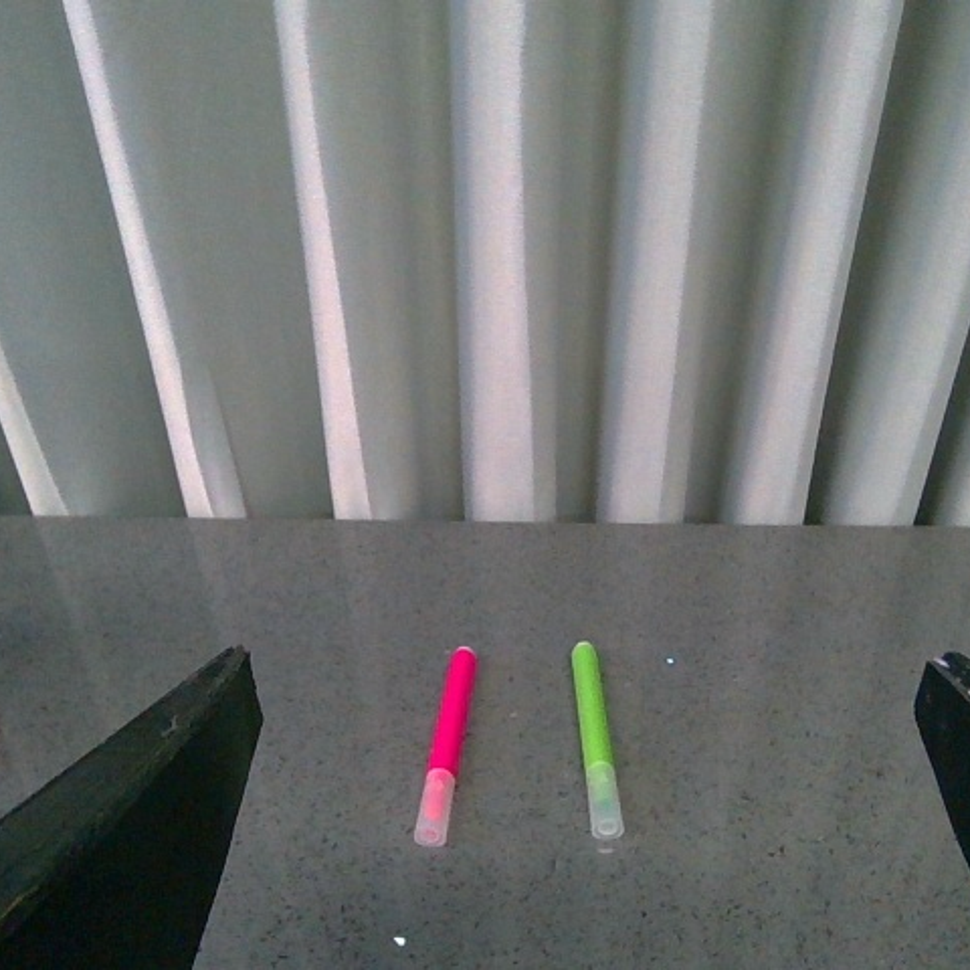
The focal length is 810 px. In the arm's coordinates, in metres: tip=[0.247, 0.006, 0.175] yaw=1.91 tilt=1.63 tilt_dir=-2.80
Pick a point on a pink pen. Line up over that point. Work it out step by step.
Pink pen: pixel (449, 730)
Spot straight below the gripper: below the image
Error right in the image ≈ -0.048 m
Error up in the image ≈ 0.255 m
Image right, in the arm's axes = (cos(yaw), sin(yaw)) = (cos(1.91), sin(1.91)) = (-0.333, 0.943)
Image up, in the arm's axes = (-sin(yaw), cos(yaw)) = (-0.943, -0.333)
Move = error right × image right + error up × image up = -0.048 × (-0.333, 0.943) + 0.255 × (-0.943, -0.333) = (-0.224, -0.130) m
Goal = tip + move = (0.247, 0.006) + (-0.224, -0.130) = (0.023, -0.124) m
Length of the move = √((-0.224)² + (-0.130)²) = 0.259 m
Lined up before moving (within 0.02 m)? 0.259 ≥ 0.02, so no
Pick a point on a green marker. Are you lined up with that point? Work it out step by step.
Green marker: pixel (593, 730)
Spot straight below the gripper: below the image
Error right in the image ≈ 0.031 m
Error up in the image ≈ 0.256 m
Image right, in the arm's axes = (cos(yaw), sin(yaw)) = (cos(1.91), sin(1.91)) = (-0.333, 0.943)
Image up, in the arm's axes = (-sin(yaw), cos(yaw)) = (-0.943, -0.333)
Move = error right × image right + error up × image up = 0.031 × (-0.333, 0.943) + 0.256 × (-0.943, -0.333) = (-0.252, -0.056) m
Goal = tip + move = (0.247, 0.006) + (-0.252, -0.056) = (-0.005, -0.050) m
Length of the move = √((-0.252)² + (-0.056)²) = 0.258 m
Lined up (within 0.02 m)? 0.258 ≥ 0.02, so no
